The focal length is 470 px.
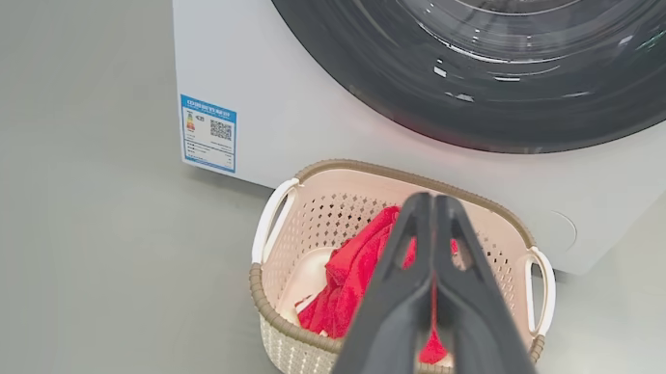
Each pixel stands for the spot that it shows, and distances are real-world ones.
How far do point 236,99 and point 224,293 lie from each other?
21.2 cm

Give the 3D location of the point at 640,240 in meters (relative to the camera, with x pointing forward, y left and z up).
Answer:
(0.728, -0.528, -0.098)

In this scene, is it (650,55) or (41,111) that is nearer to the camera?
(650,55)

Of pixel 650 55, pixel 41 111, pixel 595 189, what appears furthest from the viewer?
pixel 41 111

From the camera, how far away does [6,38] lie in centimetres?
77.3

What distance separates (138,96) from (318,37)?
15.91 inches

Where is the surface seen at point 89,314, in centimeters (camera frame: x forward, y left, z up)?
(52.2, 23.0, -12.4)

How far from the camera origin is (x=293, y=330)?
0.386m

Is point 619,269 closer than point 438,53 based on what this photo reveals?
No

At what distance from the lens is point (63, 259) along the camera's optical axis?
557 mm

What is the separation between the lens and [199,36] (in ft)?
1.655

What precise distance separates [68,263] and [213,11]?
0.301m

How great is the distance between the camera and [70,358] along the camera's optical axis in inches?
19.39

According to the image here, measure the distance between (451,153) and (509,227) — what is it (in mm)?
108

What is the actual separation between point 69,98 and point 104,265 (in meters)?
0.279

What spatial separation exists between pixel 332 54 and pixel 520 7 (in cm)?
18.5

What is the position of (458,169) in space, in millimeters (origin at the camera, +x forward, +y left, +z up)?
(526, -144, 19)

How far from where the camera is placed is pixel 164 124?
71.0 cm

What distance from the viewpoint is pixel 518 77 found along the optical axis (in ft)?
1.341

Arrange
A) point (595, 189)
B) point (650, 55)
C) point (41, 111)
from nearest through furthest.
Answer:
point (650, 55)
point (595, 189)
point (41, 111)

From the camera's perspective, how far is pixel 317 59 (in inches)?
17.55

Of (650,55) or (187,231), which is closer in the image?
(650,55)

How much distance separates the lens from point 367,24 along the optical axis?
1.357ft
